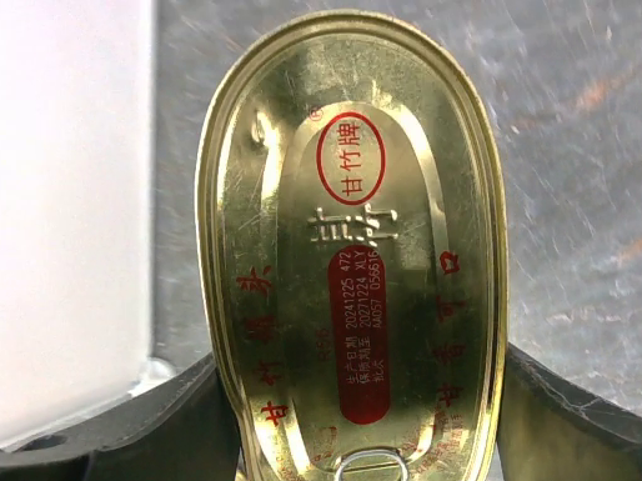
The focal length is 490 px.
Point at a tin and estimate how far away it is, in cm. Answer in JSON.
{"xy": [349, 186], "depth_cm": 10.9}
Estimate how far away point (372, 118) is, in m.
0.107
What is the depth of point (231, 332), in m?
0.111
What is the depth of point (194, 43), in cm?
34.1
